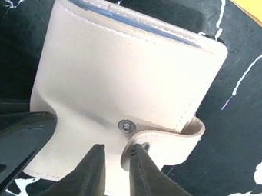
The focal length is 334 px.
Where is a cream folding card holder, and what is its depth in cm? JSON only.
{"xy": [124, 81], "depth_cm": 14.9}
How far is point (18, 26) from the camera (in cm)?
15.4
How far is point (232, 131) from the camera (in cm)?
18.4
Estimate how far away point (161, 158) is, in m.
0.172
